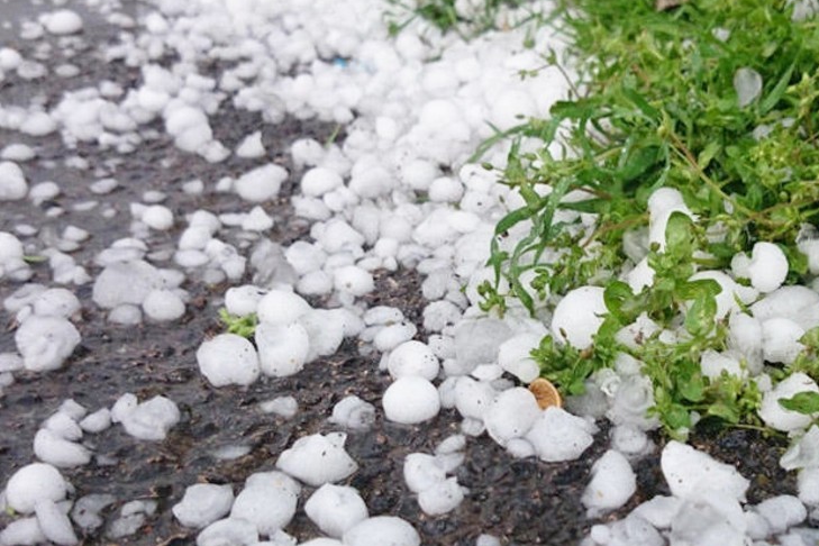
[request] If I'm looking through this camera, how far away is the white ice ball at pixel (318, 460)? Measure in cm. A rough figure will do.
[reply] The camera is 39 cm from the white ice ball at pixel (318, 460).
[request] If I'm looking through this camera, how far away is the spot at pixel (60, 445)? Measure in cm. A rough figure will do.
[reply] The camera is 40 cm from the spot at pixel (60, 445).
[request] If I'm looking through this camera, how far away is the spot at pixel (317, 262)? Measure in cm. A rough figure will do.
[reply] The camera is 48 cm from the spot at pixel (317, 262).
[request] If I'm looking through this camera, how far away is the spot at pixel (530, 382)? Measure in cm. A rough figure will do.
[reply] The camera is 41 cm from the spot at pixel (530, 382).
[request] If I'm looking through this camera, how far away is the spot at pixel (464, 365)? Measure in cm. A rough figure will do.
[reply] The camera is 42 cm from the spot at pixel (464, 365).
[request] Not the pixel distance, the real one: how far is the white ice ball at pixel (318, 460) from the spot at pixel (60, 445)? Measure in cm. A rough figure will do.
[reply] That's roughly 6 cm.
